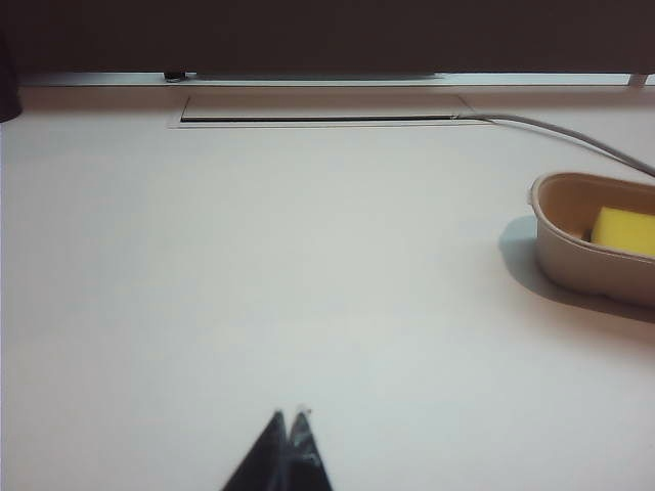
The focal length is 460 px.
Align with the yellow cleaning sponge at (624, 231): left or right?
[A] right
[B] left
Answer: [A] right
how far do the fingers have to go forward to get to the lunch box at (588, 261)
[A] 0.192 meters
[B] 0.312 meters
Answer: [A] 0.192 meters
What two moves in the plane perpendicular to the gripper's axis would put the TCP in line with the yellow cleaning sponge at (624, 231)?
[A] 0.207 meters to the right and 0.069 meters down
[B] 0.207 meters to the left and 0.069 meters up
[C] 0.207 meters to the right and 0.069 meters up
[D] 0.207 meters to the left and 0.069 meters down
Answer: [A] 0.207 meters to the right and 0.069 meters down
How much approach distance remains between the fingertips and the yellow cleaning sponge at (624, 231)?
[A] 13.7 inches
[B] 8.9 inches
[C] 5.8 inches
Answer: [B] 8.9 inches
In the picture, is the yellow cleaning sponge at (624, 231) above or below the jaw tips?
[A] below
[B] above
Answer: [B] above
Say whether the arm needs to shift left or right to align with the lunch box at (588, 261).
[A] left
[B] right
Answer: [B] right
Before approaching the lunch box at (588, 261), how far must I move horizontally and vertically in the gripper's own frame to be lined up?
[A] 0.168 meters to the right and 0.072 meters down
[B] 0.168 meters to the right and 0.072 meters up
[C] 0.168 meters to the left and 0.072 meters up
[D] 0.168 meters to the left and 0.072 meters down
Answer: [A] 0.168 meters to the right and 0.072 meters down
